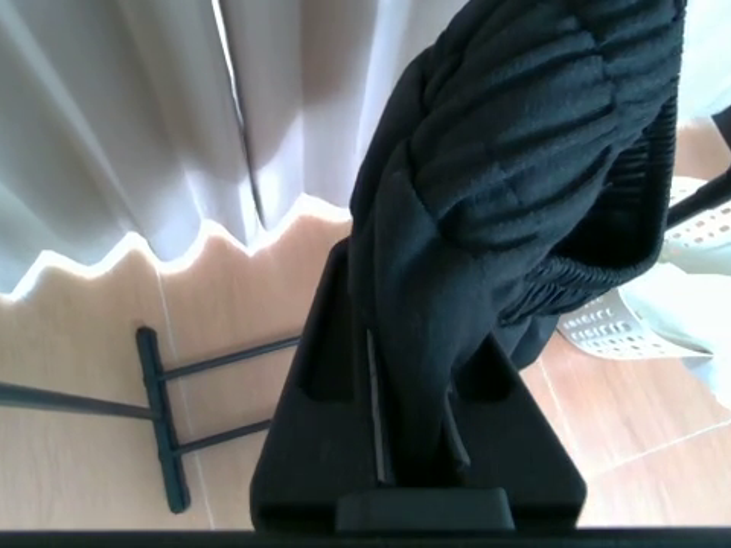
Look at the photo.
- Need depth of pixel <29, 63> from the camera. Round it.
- 23 inches or so.
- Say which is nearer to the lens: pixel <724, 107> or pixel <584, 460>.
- Pretty sure it's pixel <584, 460>.
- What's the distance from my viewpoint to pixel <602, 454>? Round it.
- About 48 inches.
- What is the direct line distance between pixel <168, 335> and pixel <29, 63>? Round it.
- Roughly 28 inches.
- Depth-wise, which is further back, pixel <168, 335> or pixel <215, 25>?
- It would be pixel <168, 335>.
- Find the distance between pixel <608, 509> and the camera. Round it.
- It's roughly 46 inches from the lens.
